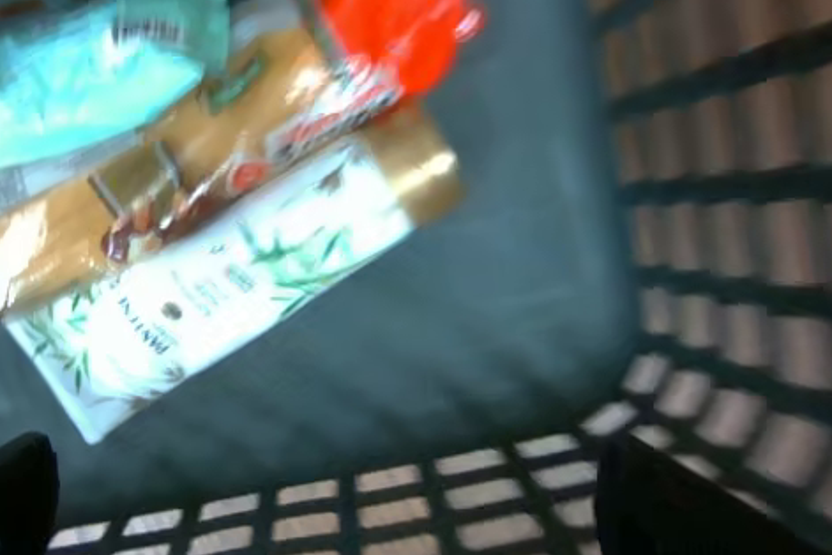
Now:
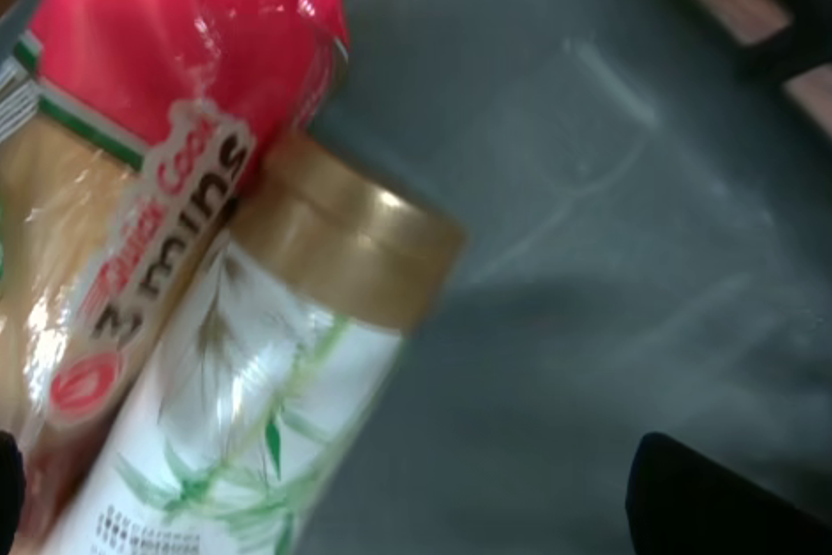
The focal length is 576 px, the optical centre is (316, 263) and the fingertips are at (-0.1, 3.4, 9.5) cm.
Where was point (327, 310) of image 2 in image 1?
[394, 196]
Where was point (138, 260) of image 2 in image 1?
[316, 131]
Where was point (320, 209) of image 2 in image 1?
[412, 151]
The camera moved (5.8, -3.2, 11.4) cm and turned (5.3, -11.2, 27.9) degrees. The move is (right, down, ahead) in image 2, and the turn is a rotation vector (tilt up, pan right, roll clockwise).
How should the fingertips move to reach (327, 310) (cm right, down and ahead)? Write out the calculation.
Match in image 1: (394, 196)
Lens distortion: small
With the camera's turn undone = (394, 196) rotated by (-5.3, 11.2, -27.9) degrees = (478, 189)
Disparity in x = 478 − 327 = 151 px
Pixels from centre = 478 − 316 = 162 px
Depth = (focal length × move right − pixels from centre × move ahead) ÷ disparity = (576 × 5.8 − 162 × 11.4) ÷ 151 = (3340.8 − 1846.8) ÷ 151 = 1494 ÷ 151 = 9.9 cm
Right of the camera = (x − centre x) × depth ÷ focal length = (327 − 316) × 9.9 ÷ 576 = 0.2 cm
Down from the camera = (y − centre y) × depth ÷ focal length = (310 − 263) × 9.9 ÷ 576 = 0.8 cm
Offset = (right, down, depth) − fingertips = (0.2, 0.8, 9.9) − (-0.1, 3.4, 9.5) = (0.3, -2.6, 0.4) cm
Is that point where the fingertips would close? no
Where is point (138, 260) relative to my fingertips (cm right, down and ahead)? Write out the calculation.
Match in image 1: (316, 131)
Lens distortion: small
With the camera's turn undone = (316, 131) rotated by (-5.3, 11.2, -27.9) degrees = (375, 172)
Disparity in x = 375 − 138 = 237 px
Pixels from centre = 375 − 316 = 59 px
Depth = (focal length × move right − pixels from centre × move ahead) ÷ disparity = (576 × 5.8 − 59 × 11.4) ÷ 237 = (3340.8 − 672.6) ÷ 237 = 2668.2 ÷ 237 = 11.3 cm
Right of the camera = (x − centre x) × depth ÷ focal length = (138 − 316) × 11.3 ÷ 576 = -3.5 cm
Down from the camera = (y − centre y) × depth ÷ focal length = (260 − 263) × 11.3 ÷ 576 = -0.1 cm
Offset = (right, down, depth) − fingertips = (-3.5, -0.1, 11.3) − (-0.1, 3.4, 9.5) = (-3.4, -3.5, 1.8) cm
Is that point where the fingertips would close? no
